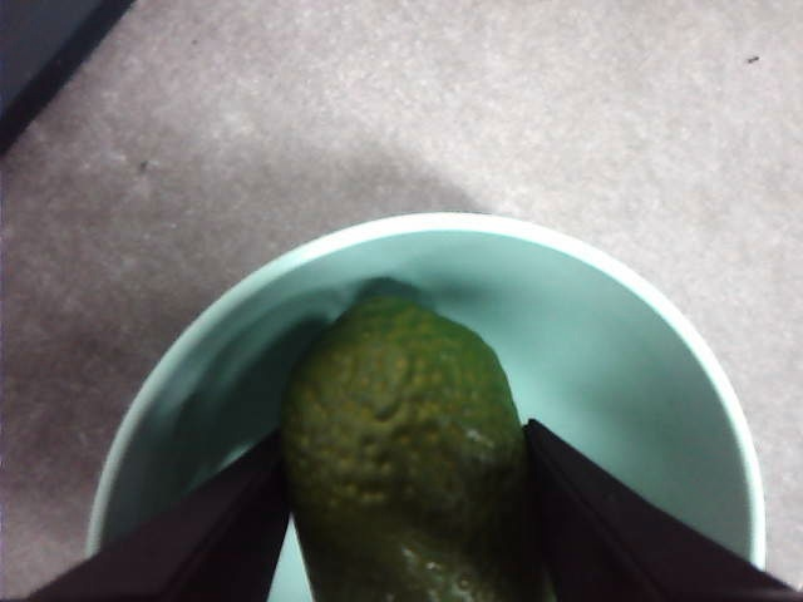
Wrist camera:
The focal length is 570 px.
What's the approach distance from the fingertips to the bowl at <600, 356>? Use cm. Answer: 1.2 centimetres
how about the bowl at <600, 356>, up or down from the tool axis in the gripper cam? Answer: Up
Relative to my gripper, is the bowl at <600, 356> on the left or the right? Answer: Right
